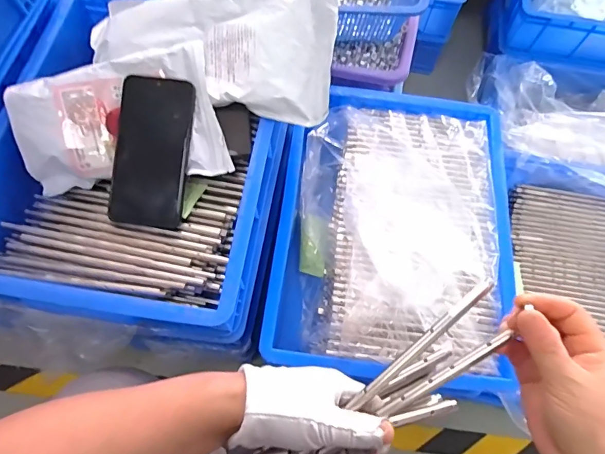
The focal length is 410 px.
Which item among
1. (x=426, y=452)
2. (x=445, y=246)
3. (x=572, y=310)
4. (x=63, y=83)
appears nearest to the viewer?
(x=572, y=310)

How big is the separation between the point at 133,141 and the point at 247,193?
138mm

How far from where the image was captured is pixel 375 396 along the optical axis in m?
0.312

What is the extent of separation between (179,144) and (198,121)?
0.034 meters

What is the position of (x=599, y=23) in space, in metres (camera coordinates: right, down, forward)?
(0.625, -0.427, 0.861)

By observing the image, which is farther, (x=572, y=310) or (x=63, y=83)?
(x=63, y=83)

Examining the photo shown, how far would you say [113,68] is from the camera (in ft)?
1.491

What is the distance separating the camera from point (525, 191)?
2.465 ft

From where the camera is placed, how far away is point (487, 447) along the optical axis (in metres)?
0.705

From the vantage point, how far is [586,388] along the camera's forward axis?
257 millimetres

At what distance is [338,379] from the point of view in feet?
1.043

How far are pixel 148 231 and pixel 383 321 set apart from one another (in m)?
0.286

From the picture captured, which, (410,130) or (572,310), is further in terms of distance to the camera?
(410,130)

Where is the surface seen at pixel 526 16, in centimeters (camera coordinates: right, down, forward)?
(48.6, -45.8, 89.0)

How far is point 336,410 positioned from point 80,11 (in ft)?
1.870

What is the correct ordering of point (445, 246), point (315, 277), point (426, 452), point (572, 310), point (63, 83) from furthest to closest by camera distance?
point (426, 452) → point (315, 277) → point (445, 246) → point (63, 83) → point (572, 310)

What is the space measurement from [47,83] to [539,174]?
2.509 feet

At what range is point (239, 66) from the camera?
1.507 feet

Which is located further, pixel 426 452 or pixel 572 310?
pixel 426 452

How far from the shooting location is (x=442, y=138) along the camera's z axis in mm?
600

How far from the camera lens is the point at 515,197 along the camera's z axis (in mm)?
748

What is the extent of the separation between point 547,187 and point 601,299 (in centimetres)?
21.1

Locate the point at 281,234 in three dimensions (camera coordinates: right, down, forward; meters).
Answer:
(-0.027, 0.010, 0.520)
